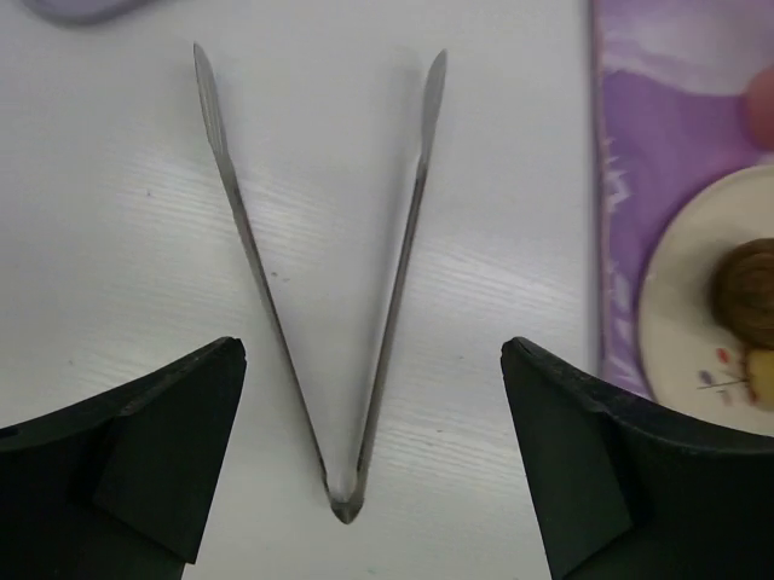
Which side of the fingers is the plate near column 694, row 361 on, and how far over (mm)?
214 mm to the right
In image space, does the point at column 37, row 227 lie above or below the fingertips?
above
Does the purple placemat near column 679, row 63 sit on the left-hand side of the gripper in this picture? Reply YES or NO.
NO
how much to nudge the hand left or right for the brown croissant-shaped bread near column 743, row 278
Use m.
0.217 m to the right
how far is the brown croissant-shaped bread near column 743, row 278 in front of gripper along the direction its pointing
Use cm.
10.3 cm
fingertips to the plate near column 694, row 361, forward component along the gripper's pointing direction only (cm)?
8.5 cm
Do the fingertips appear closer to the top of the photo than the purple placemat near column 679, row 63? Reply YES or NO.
NO
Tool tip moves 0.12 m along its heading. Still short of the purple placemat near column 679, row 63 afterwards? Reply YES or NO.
YES
